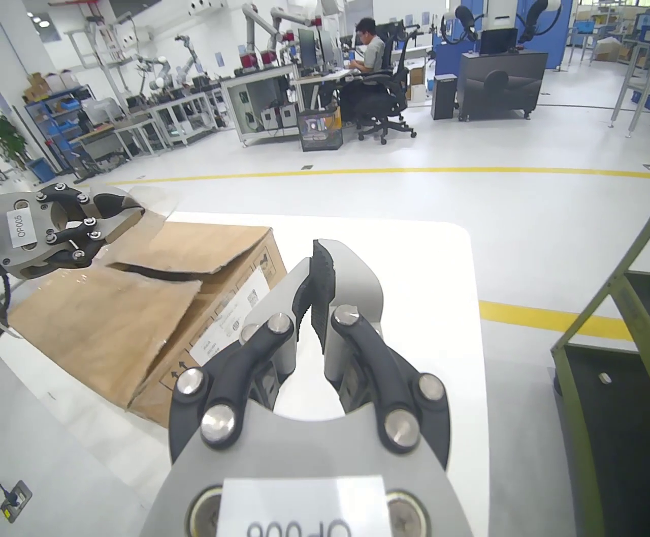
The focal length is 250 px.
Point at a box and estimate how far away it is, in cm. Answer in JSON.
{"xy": [125, 323], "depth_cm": 23.9}
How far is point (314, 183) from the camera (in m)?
2.223
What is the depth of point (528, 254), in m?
1.175
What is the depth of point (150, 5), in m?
4.525
